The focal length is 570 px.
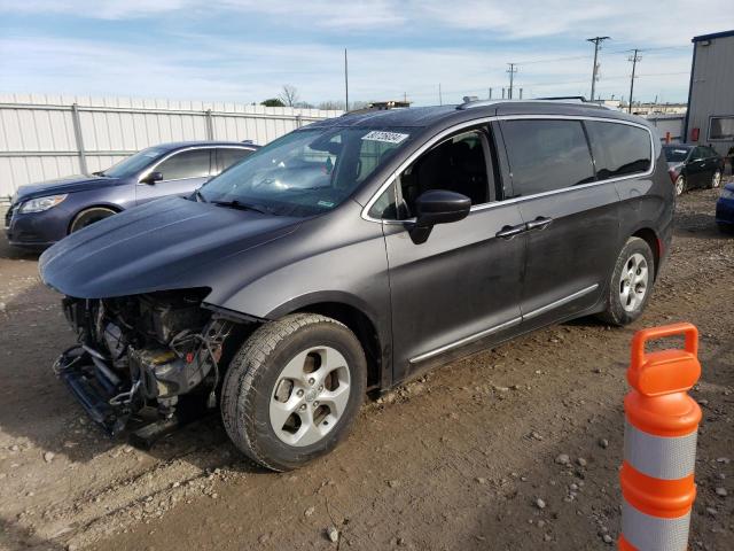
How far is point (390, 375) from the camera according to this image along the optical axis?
3166 mm

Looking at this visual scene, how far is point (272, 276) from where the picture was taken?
2.66 metres

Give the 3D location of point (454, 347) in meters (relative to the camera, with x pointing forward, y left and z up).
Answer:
(3.39, -0.53, -0.43)

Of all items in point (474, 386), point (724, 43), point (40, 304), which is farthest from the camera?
point (724, 43)

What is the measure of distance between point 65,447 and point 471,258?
2.53 meters

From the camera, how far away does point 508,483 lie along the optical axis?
279 centimetres

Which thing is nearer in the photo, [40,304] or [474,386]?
[474,386]

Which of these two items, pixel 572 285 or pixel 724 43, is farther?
pixel 724 43

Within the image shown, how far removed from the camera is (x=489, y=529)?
8.07 ft

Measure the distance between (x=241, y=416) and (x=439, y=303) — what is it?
4.20 feet

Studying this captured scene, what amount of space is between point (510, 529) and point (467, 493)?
297 millimetres

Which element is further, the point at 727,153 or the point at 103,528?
the point at 727,153

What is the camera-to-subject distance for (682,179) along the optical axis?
14.6 meters

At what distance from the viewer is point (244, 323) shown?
2680 millimetres

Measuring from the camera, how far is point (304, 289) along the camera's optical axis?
271 centimetres

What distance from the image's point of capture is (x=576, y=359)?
167 inches

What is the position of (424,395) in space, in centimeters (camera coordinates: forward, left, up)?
(368, -38, -78)

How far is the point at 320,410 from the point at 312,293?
0.66 metres

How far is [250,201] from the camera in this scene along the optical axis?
135 inches

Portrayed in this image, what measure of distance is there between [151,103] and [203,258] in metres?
14.8

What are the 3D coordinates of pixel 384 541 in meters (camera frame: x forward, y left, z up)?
(2.41, -0.08, -1.13)

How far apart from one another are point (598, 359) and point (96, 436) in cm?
342

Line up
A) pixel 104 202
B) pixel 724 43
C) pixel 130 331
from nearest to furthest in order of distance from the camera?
pixel 130 331 → pixel 104 202 → pixel 724 43
